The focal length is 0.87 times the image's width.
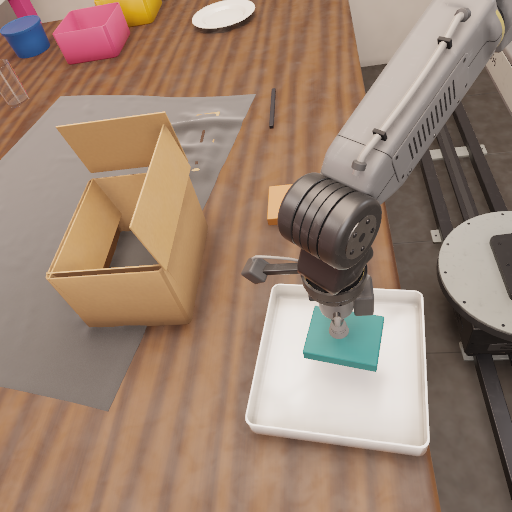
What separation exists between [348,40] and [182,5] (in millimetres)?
720

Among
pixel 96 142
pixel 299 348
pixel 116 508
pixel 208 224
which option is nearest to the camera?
pixel 116 508

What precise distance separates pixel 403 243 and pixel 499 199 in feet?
1.275

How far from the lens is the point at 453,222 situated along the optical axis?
167.6 centimetres

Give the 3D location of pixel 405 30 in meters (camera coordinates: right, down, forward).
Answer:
(0.777, -1.172, 2.336)

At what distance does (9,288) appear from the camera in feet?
2.771

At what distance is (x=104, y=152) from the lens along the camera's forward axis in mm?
743

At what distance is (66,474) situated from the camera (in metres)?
0.599

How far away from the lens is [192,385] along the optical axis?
64.9 cm

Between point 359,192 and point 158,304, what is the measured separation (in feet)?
1.282

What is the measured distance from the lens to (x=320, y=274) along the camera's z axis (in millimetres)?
445

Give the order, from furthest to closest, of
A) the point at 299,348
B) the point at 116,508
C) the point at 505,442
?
the point at 505,442 > the point at 299,348 > the point at 116,508

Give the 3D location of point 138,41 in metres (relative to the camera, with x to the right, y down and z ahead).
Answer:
(-0.387, -0.707, 1.480)

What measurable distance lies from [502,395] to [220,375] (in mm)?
933

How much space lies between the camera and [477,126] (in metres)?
1.999

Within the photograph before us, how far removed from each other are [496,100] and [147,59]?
1.623 meters

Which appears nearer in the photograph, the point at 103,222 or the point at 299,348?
the point at 299,348

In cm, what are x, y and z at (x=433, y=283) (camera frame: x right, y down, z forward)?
(60.1, 9.3, 152.3)

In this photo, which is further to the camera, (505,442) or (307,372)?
(505,442)

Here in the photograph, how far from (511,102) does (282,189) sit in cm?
42.0

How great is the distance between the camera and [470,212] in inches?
65.15

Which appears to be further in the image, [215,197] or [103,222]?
[215,197]

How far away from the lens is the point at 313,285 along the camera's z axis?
0.465 meters
